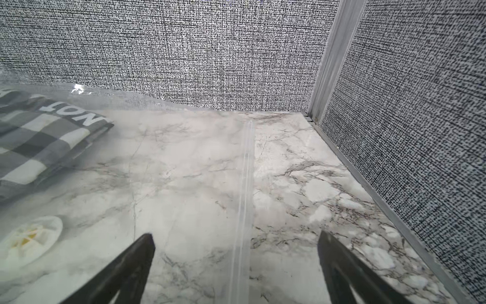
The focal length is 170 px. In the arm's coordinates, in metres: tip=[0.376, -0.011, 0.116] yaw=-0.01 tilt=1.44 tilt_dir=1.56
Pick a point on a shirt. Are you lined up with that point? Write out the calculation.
Shirt: at (39, 139)
Going straight down, the gripper lands: below the image
Offset right in the image ≈ -0.289 m
Offset up in the image ≈ 0.156 m
Image right, in the arm's axes = (cos(yaw), sin(yaw)) = (cos(-0.01), sin(-0.01)) = (1.000, -0.010)
Image up, in the arm's axes = (-sin(yaw), cos(yaw)) = (0.010, 1.000)
Move = offset right × image right + offset up × image up = -0.289 × (1.000, -0.010) + 0.156 × (0.010, 1.000) = (-0.287, 0.159) m
New position = tip + move = (0.376, -0.011) + (-0.287, 0.159) = (0.089, 0.148) m
Length of the move = √((-0.287)² + 0.159²) = 0.328 m
Lined up (within 0.02 m)? 0.328 ≥ 0.02, so no
